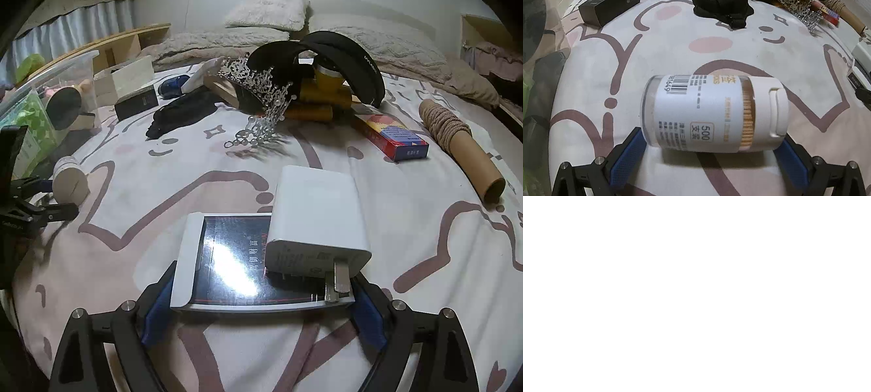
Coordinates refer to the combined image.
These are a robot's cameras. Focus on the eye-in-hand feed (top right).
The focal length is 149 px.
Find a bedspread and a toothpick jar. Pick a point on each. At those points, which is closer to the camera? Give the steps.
Bedspread: at (666, 46), depth ≈ 16.1 cm
Toothpick jar: at (714, 114), depth ≈ 7.2 cm
Depths: 7.2 < 16.1
Answer: toothpick jar
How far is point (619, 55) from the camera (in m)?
0.15
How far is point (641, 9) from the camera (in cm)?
22.4
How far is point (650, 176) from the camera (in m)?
0.09
